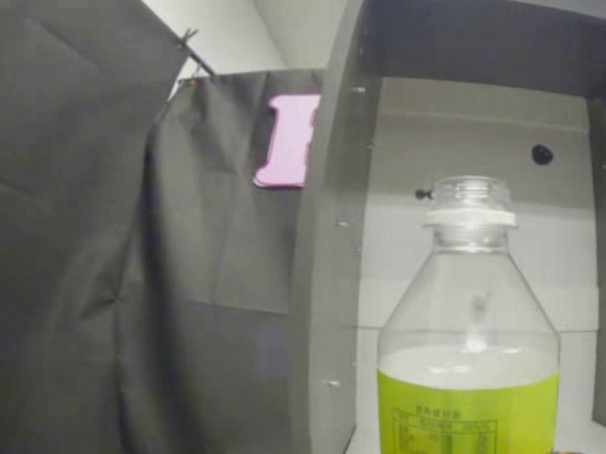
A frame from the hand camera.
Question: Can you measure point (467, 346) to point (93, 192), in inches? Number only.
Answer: 39.9

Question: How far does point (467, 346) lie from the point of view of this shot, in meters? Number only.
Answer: 0.099

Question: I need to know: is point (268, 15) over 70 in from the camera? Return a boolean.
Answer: true

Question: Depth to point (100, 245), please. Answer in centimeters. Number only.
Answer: 93.7

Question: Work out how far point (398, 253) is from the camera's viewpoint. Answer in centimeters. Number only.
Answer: 55.6

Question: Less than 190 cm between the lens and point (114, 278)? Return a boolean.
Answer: true

